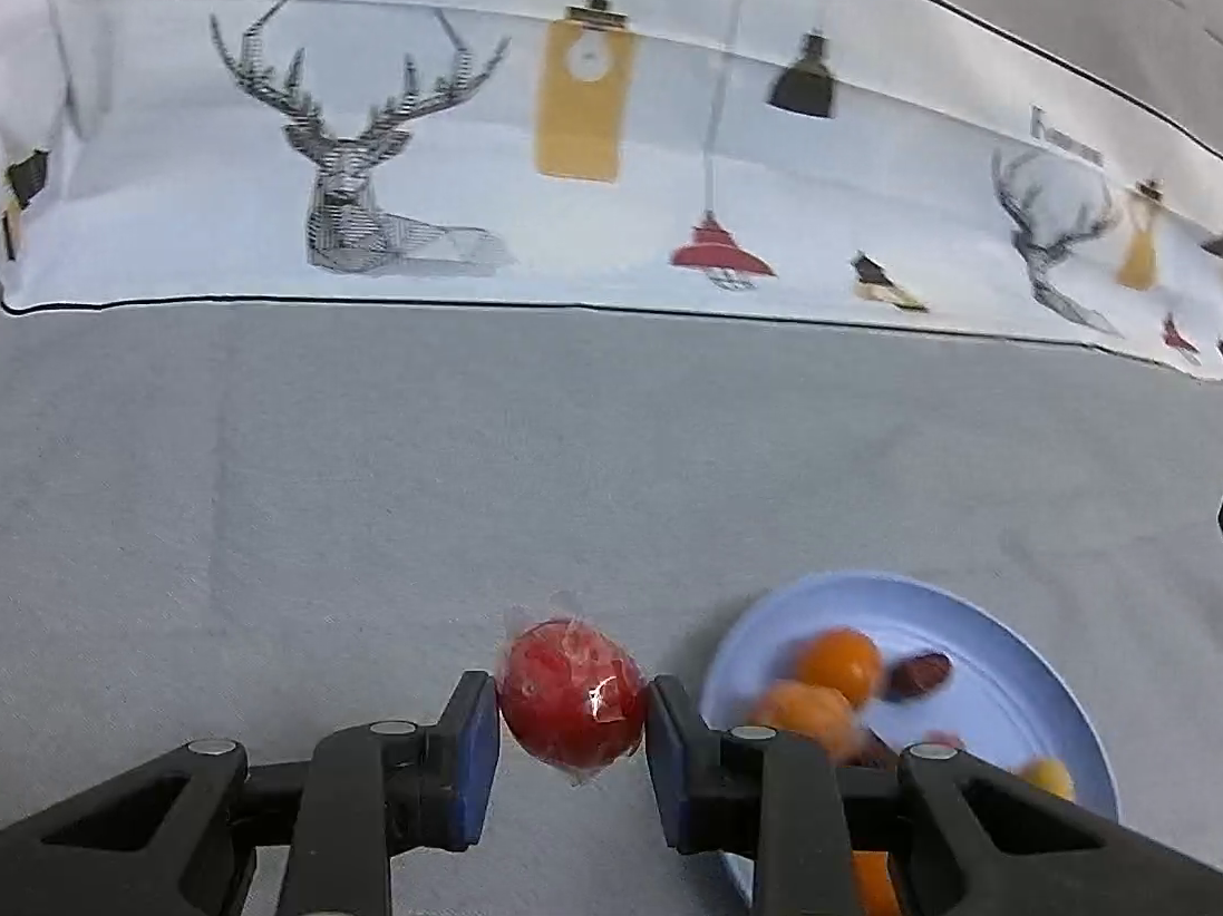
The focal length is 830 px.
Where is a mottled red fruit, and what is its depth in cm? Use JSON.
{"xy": [573, 692], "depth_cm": 14.6}
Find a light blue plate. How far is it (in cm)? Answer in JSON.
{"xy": [1006, 702], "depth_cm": 34.2}
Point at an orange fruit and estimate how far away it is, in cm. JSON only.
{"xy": [845, 662], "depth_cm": 30.8}
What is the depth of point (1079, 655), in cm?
38.4
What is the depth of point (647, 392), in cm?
44.7
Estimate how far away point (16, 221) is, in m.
0.368
